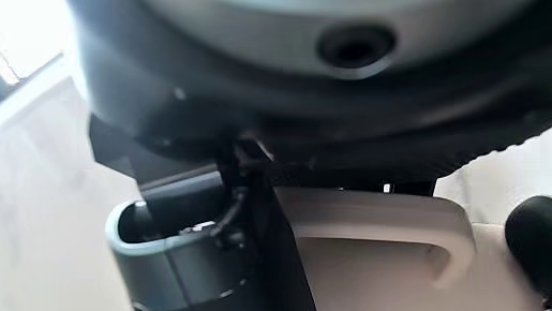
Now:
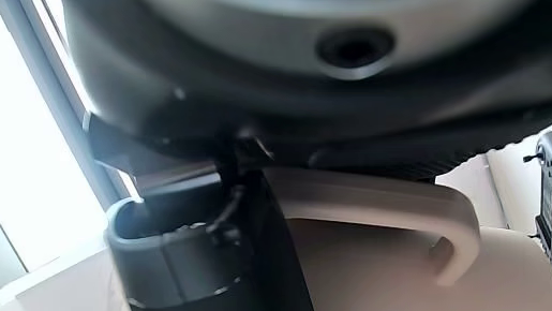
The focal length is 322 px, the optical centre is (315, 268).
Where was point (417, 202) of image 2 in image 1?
moved
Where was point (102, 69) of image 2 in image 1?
on the gripper
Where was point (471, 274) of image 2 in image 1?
moved
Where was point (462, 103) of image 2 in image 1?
on the gripper
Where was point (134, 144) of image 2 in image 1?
on the gripper
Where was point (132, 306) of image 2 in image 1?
on the gripper
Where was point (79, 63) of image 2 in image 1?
on the gripper
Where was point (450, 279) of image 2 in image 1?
moved
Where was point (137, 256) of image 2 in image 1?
on the gripper
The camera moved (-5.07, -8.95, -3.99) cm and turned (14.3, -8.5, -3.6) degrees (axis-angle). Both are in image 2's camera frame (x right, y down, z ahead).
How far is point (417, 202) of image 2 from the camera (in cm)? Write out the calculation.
In image 1: it moved, so can't triangulate
Depth ≈ 7.6 cm
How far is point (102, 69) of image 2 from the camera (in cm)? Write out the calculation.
In image 1: it moves with the camera, so can't triangulate
Depth ≈ 4.7 cm
